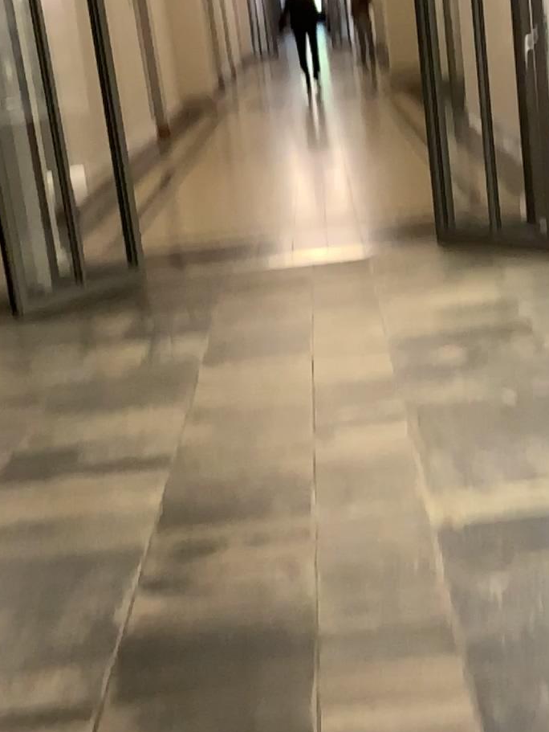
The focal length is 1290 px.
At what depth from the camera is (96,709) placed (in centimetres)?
272

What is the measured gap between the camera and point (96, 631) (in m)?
3.07

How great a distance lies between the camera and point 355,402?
445cm

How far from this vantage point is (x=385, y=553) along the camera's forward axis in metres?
3.27

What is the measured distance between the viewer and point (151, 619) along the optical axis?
3.09 m

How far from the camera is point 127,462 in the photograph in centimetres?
418

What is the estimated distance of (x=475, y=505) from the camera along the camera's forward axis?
3.50 meters
